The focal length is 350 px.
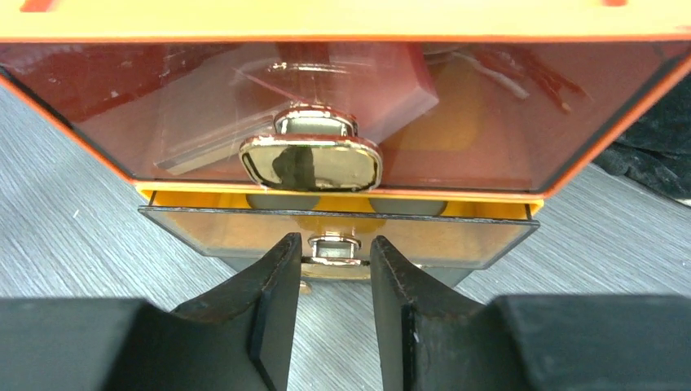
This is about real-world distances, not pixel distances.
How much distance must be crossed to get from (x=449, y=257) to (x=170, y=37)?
15.9 cm

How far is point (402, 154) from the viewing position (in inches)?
4.42

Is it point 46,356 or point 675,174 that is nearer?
point 46,356

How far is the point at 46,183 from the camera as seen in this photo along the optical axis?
0.325m

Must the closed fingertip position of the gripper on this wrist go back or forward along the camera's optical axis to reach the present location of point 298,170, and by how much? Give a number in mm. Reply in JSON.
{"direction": "back", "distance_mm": 52}

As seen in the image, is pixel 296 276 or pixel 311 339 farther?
pixel 311 339

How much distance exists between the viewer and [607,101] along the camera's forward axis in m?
0.084

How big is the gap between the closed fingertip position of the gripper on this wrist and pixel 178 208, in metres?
0.068

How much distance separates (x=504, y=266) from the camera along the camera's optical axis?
0.875ft

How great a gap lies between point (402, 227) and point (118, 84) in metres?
0.114

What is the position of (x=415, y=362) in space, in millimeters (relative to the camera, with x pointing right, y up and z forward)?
(14, -30, 65)

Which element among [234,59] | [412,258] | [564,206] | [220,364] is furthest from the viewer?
[564,206]

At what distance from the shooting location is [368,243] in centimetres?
16.8

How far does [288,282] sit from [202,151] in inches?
2.03

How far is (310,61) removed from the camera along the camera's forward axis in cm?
8.0

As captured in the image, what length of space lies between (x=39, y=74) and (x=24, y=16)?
0.013m

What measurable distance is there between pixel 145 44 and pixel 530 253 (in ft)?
0.918

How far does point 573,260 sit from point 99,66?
30.7cm

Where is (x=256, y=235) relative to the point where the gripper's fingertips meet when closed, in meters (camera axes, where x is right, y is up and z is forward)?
(-0.038, 0.001, 0.022)

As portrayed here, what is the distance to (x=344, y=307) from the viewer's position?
0.260 meters

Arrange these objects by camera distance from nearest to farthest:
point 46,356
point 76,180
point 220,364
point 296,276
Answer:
point 46,356, point 220,364, point 296,276, point 76,180

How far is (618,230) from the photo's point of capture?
0.897 ft

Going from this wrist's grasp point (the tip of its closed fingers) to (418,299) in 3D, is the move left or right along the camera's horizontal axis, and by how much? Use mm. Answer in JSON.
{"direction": "right", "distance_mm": 20}

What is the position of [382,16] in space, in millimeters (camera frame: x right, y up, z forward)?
(9, 39, 74)

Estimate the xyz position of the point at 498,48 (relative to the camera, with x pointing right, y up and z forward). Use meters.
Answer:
(0.033, 0.032, 0.074)

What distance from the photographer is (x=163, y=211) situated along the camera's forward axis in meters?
0.151

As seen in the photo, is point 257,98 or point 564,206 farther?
point 564,206
